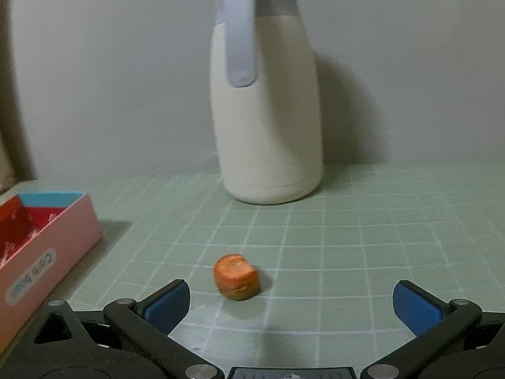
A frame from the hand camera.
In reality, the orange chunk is 3.4cm wide.
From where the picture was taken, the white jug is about 30.0cm away.
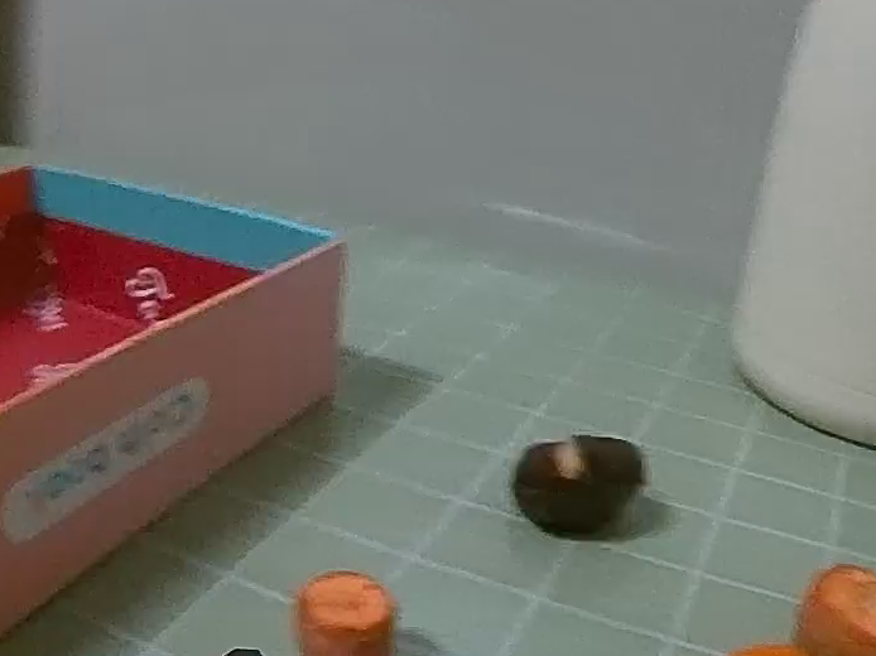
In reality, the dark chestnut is 3.8cm wide.
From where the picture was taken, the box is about 21.1cm away.
